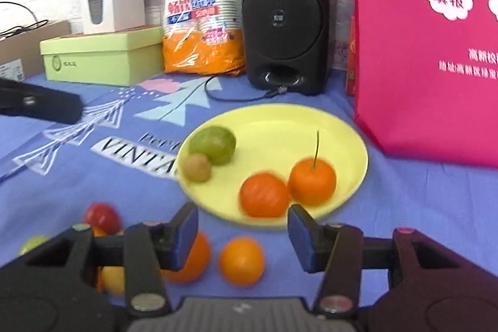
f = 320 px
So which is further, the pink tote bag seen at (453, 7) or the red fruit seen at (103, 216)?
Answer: the pink tote bag
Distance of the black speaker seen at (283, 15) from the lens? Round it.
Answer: 42 centimetres
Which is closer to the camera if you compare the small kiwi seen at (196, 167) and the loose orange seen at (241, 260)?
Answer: the loose orange
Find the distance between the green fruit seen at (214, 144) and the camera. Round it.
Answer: 31 centimetres
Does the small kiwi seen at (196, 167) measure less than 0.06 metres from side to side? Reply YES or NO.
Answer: YES
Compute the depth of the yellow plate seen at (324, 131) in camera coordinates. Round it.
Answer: 35 centimetres
